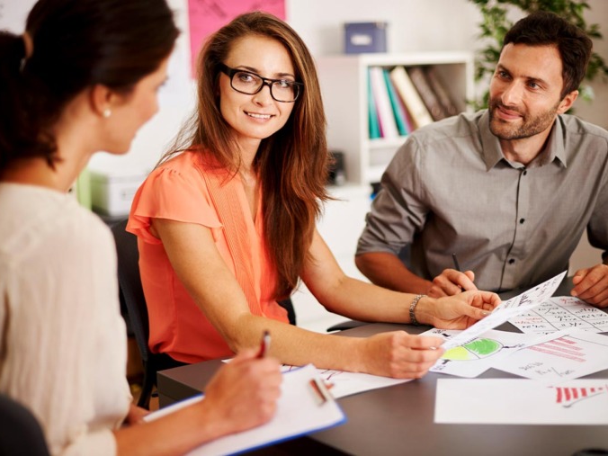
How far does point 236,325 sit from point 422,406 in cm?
44

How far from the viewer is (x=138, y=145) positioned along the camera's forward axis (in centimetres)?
387

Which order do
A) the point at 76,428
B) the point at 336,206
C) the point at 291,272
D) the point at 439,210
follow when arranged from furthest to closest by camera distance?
1. the point at 336,206
2. the point at 439,210
3. the point at 291,272
4. the point at 76,428

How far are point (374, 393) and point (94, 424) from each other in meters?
0.47

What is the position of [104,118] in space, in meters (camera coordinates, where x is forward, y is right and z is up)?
(1.15, -0.29, 0.16)

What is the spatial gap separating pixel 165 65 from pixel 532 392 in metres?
0.82

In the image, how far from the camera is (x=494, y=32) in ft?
13.5

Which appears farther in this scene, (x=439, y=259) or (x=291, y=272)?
(x=439, y=259)

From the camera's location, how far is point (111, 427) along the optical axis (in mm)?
1201

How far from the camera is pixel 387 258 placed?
2.37m

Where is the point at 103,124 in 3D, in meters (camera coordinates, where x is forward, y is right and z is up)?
(1.16, -0.29, 0.15)

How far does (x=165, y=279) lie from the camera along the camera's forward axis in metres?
1.88

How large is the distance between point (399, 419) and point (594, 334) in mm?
638

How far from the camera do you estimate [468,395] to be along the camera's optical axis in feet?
4.42

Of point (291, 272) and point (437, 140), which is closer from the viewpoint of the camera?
point (291, 272)

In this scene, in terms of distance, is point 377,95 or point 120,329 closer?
point 120,329

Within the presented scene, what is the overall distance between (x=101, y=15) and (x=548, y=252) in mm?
1691

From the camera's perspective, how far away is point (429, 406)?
4.29ft

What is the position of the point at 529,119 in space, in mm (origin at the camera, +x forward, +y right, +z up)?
(2284, 658, 318)

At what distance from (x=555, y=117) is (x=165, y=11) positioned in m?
1.54

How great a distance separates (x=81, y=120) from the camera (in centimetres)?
113

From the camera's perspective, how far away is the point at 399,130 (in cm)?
434

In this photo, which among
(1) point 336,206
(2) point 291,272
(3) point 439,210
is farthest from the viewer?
(1) point 336,206
